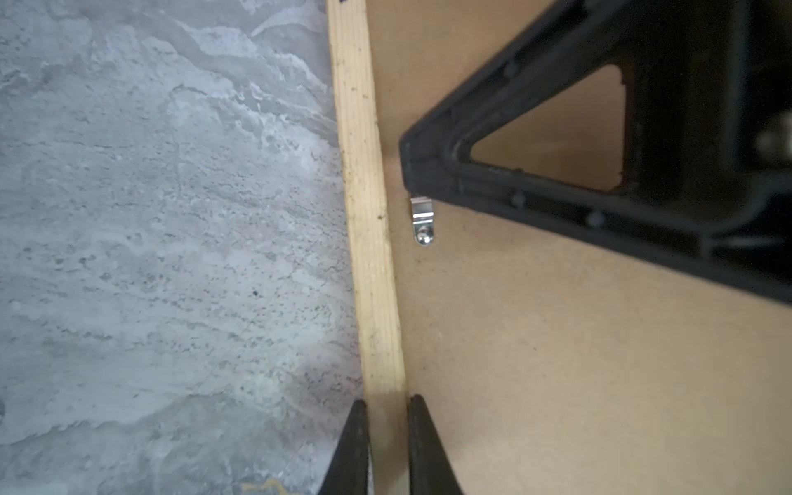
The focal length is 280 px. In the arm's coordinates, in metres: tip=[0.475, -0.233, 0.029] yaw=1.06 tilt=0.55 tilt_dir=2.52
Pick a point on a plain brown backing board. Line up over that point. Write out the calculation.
Plain brown backing board: at (600, 373)
Spot straight below the gripper: (385, 416)
Offset right in the image ≈ 0.083 m
Offset up in the image ≈ 0.010 m
Image right, in the arm's axes = (cos(yaw), sin(yaw)) = (cos(1.06), sin(1.06)) = (0.489, 0.872)
Image up, in the arm's axes = (-sin(yaw), cos(yaw)) = (-0.872, 0.489)
Move = offset right × image right + offset up × image up = 0.083 × (0.489, 0.872) + 0.010 × (-0.872, 0.489) = (0.032, 0.077) m
Goal = tip + move = (0.475, -0.233) + (0.032, 0.077) = (0.507, -0.156) m
Distance to move = √(0.032² + 0.077²) = 0.083 m
Lined up already (within 0.02 m)? 0.083 ≥ 0.02, so no
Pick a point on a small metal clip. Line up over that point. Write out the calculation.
Small metal clip: at (422, 208)
Spot straight below the gripper: (385, 416)
Offset right in the image ≈ 0.014 m
Offset up in the image ≈ 0.067 m
Image right, in the arm's axes = (cos(yaw), sin(yaw)) = (cos(1.06), sin(1.06)) = (0.489, 0.872)
Image up, in the arm's axes = (-sin(yaw), cos(yaw)) = (-0.872, 0.489)
Move = offset right × image right + offset up × image up = 0.014 × (0.489, 0.872) + 0.067 × (-0.872, 0.489) = (-0.052, 0.045) m
Goal = tip + move = (0.475, -0.233) + (-0.052, 0.045) = (0.423, -0.188) m
Distance to move = √((-0.052)² + 0.045²) = 0.069 m
Lined up already (within 0.02 m)? 0.069 ≥ 0.02, so no
